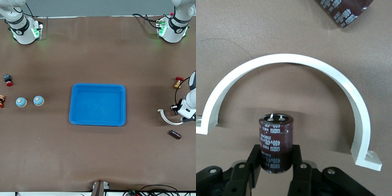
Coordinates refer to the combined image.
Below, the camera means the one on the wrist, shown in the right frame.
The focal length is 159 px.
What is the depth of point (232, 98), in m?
0.17
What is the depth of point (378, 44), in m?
0.15
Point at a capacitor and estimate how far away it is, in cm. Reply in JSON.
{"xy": [275, 140], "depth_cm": 12.7}
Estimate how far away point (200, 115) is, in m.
0.17
